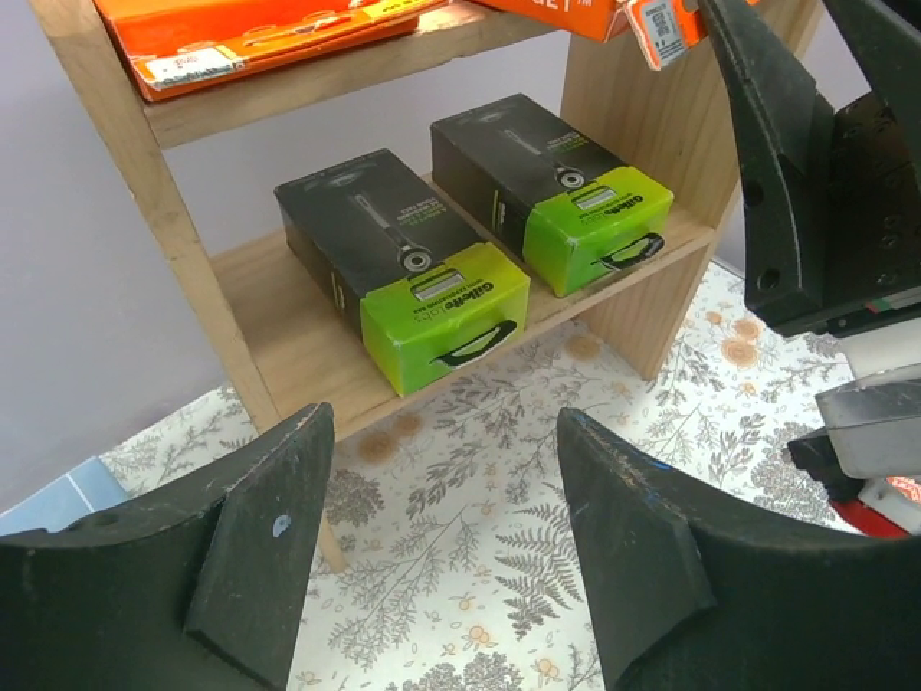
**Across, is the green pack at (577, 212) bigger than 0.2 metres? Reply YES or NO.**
NO.

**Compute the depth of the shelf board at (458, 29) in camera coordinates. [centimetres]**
Approximately 21.3 centimetres.

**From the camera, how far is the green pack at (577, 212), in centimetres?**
Approximately 39.7 centimetres.

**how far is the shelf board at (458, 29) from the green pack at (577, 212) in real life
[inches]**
Approximately 8.1 inches.

